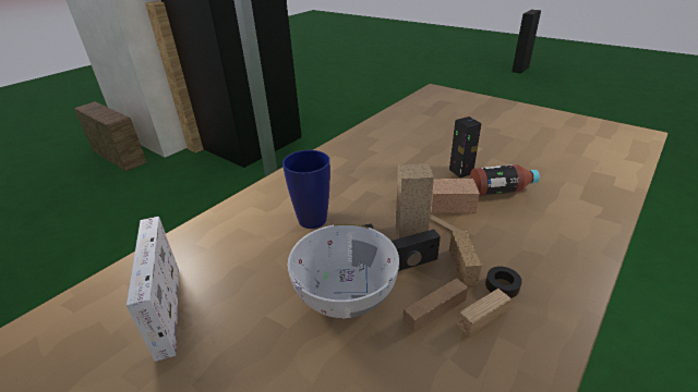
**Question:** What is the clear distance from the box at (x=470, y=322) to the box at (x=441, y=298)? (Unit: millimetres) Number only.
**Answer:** 27

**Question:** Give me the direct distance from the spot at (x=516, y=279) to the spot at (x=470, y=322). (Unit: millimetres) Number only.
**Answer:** 138

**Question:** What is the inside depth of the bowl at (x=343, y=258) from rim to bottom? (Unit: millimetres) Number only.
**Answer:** 75

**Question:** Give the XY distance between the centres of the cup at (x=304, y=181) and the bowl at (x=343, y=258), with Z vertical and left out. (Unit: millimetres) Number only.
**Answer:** 217

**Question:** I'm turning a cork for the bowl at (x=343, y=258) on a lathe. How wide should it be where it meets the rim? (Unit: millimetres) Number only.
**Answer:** 170

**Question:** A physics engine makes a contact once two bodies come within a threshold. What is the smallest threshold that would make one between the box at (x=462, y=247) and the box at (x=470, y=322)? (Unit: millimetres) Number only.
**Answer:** 41

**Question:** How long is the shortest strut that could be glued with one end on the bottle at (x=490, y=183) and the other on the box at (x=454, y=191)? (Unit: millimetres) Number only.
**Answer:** 12

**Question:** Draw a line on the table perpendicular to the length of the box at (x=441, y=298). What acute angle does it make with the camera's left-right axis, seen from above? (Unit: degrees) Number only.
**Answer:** 58

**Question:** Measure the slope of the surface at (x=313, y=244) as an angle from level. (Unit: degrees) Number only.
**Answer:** 78

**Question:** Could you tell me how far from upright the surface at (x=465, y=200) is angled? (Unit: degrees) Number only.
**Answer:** 0

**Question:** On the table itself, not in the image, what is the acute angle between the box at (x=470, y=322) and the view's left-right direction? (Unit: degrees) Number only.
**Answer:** 32

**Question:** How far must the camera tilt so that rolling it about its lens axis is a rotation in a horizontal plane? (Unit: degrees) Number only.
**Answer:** 56

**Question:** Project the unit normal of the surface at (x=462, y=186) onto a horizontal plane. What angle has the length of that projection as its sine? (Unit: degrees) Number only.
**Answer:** 0

